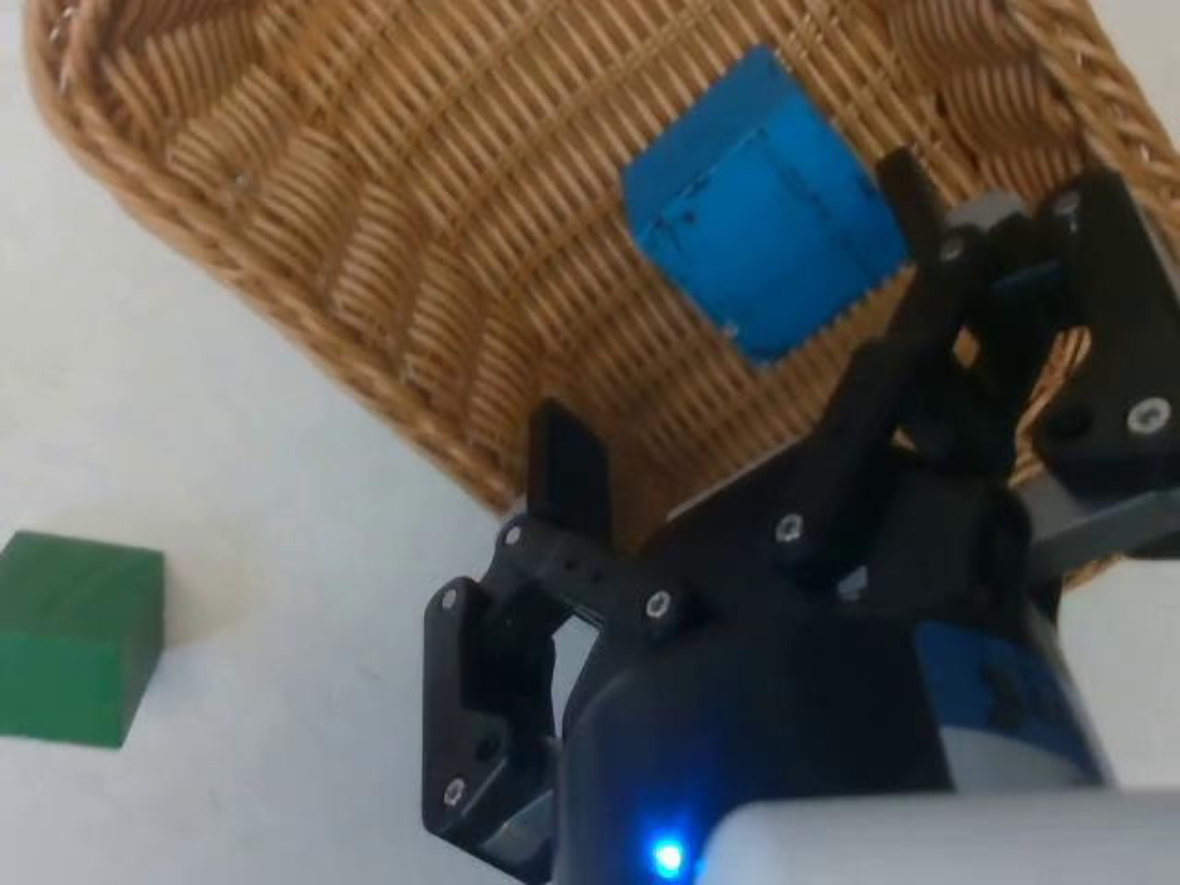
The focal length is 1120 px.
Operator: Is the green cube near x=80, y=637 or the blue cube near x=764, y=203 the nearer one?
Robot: The blue cube.
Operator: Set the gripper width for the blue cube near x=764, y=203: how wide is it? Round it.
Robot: About 2 inches.
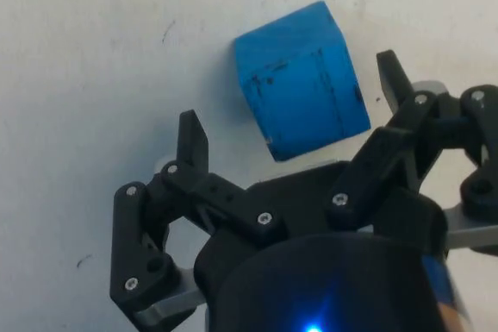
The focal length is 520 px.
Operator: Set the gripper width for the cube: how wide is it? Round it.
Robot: About 2 inches.
